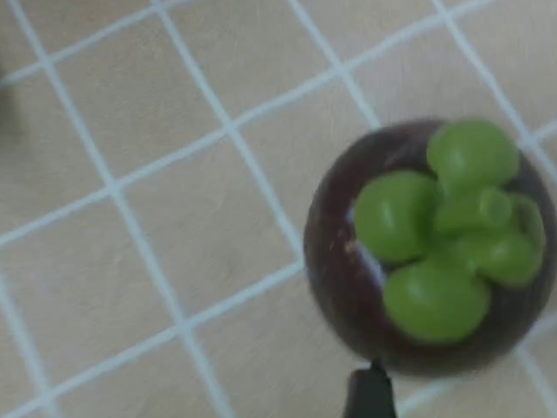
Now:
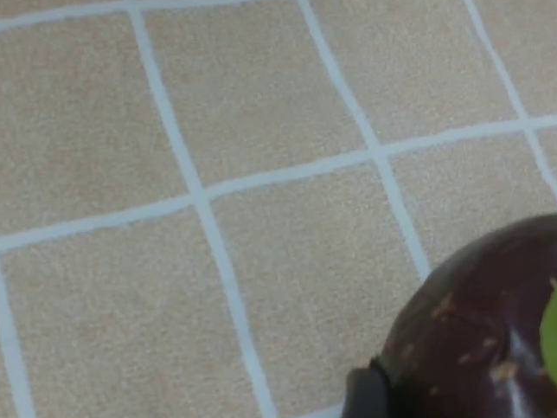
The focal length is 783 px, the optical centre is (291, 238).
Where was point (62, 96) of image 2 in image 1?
[130, 82]
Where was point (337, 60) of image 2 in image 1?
[304, 6]
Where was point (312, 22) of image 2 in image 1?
out of view
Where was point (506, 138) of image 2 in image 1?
[433, 31]
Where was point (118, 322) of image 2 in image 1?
[198, 214]
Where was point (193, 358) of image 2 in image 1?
[247, 226]
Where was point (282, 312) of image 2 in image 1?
[296, 187]
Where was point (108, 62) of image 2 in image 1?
[152, 51]
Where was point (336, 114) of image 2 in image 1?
[310, 46]
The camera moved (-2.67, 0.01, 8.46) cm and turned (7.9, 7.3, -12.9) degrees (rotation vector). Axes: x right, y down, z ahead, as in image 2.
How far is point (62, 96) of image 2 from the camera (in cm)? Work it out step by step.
Same point in image 1: (130, 82)
Lens distortion: small
Corrected for the turn = (130, 82) rotated by (-7.9, -7.3, 12.9) degrees = (56, 145)
Parallax in y = 145 - 96 = 49 px
Pixels from centre = 145 - 238 = -93 px
Depth = (focal length * move down - pixels from centre * move ahead) / parallax = (783 * 0.01 - (-93) * 8.46) / 49 = (7.83 - (-786.78)) / 49 = 794.61 / 49 = 16.2 cm
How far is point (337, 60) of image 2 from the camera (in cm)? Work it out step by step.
Same point in image 1: (304, 6)
Lens distortion: small
Corrected for the turn = (304, 6) rotated by (-7.9, -7.3, 12.9) degrees = (244, 116)
Parallax in x = 244 - 337 = -93 px
Pixels from centre = 244 - 291 = -47 px
Depth = (focal length * move right - pixels from centre * move ahead) / parallax = (783 * (-2.67) - (-47) * 8.46) / (-93) = (-2090.61 - (-397.62)) / (-93) = -1692.99 / (-93) = 18.2 cm
